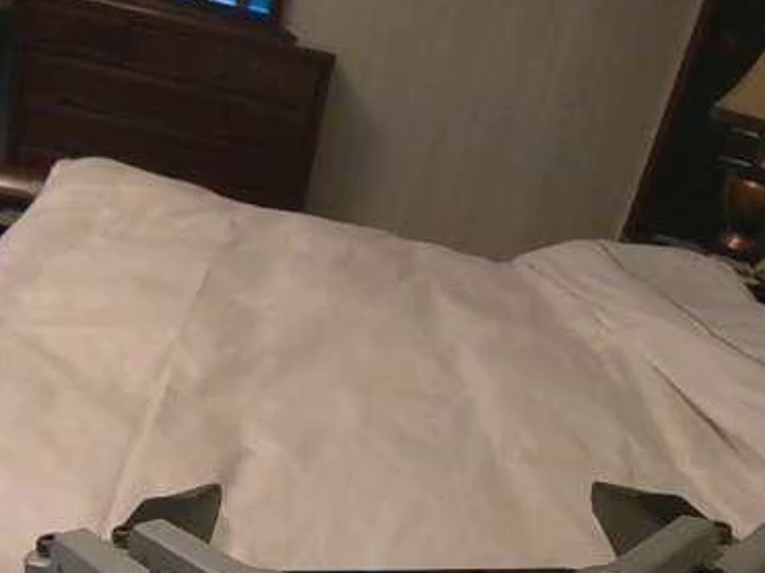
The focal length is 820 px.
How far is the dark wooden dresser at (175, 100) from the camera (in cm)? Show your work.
Actual size ≈ 111.1 cm
Edge pixels: (17, 72), (318, 127)
Apparent size = √((318 - 17)² + (127 - 72)²) = 306 px
Distance = focal length × actual size / apparent size = 820 × 111.1 / 306 = 297.7 cm
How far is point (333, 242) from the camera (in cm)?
154.7
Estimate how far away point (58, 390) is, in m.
0.824
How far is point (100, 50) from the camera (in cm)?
294.2
